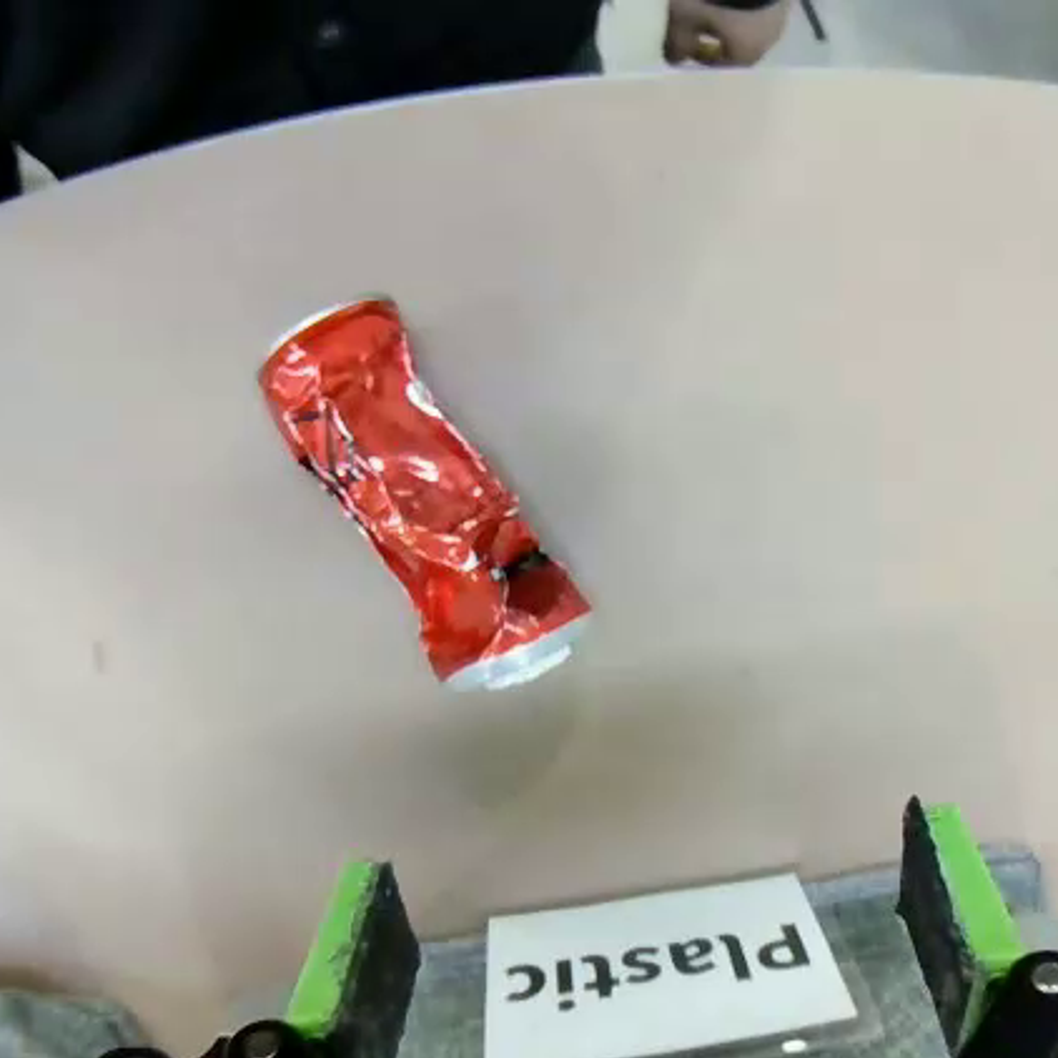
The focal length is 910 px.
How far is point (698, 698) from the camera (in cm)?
30.8
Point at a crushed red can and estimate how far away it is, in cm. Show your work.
Location: (427, 527)
Endpoints: (305, 324), (537, 676)
Apparent size = √((537 − 305)² + (676 − 324)²) = 422 px
Actual size ≈ 12.5 cm
Distance = focal length × actual size / apparent size = 910 × 12.5 / 422 = 27.0 cm
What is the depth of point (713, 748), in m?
0.308
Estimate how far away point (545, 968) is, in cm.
27.1
